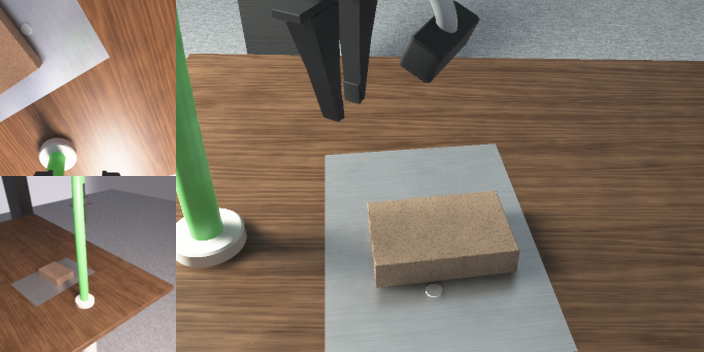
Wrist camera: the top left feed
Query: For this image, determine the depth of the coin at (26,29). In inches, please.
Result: 13.1 inches.
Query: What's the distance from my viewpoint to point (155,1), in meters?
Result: 0.323 meters.
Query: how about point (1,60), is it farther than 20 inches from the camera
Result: No.
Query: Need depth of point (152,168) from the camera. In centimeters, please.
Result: 48.1 centimeters.
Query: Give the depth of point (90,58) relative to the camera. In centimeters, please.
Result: 36.0 centimeters.
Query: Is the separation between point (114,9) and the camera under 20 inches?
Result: Yes.
